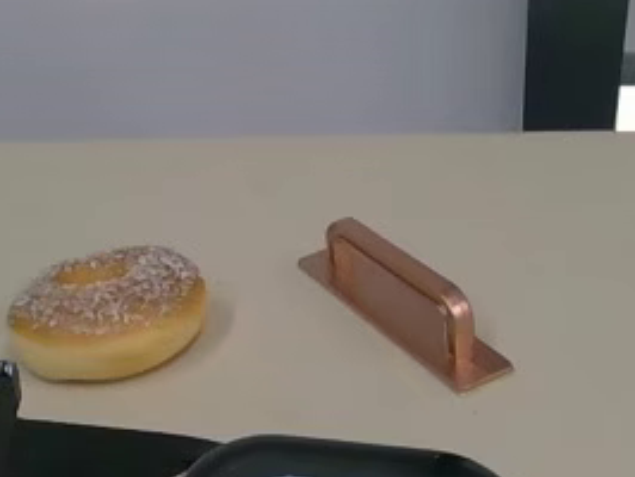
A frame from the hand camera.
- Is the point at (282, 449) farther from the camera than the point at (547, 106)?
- Nope.
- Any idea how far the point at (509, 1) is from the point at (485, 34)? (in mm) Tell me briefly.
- Somewhere around 32mm.
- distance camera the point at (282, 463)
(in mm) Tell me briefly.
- Close to 101mm.
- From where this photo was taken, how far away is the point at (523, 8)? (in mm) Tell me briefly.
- 780mm or so.
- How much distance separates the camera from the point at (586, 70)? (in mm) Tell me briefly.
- About 760mm from the camera.
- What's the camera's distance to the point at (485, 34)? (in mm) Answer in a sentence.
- Its depth is about 795mm.
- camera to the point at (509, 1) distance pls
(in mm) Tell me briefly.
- About 780mm from the camera.
